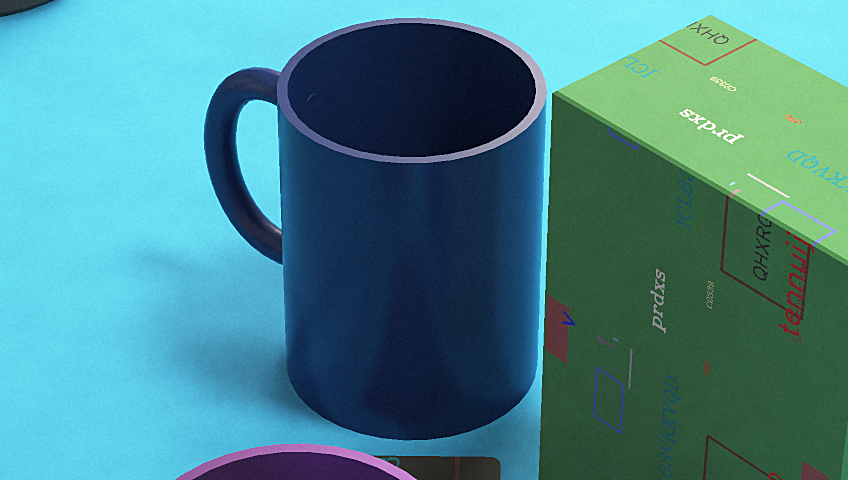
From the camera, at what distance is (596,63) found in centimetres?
95.8

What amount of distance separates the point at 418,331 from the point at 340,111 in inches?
3.04

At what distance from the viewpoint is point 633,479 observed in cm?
71.1

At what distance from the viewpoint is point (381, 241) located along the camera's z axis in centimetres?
74.8

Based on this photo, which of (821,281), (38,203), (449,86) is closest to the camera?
(821,281)

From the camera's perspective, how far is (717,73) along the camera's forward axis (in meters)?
0.678

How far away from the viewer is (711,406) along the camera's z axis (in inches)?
26.48

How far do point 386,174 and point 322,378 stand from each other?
0.269 feet

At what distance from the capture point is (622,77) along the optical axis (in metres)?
0.676

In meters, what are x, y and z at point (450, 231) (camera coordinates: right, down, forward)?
(0.007, -0.002, 0.746)

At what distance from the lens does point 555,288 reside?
704mm

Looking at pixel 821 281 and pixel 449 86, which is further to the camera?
pixel 449 86

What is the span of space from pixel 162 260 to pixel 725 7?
0.825 feet

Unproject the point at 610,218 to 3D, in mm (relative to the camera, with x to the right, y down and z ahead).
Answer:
(47, -5, 674)

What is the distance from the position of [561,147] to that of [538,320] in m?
0.137

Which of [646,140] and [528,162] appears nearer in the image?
[646,140]

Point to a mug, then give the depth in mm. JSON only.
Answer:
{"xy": [395, 233], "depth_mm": 745}

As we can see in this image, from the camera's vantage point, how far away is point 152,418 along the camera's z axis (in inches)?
31.37
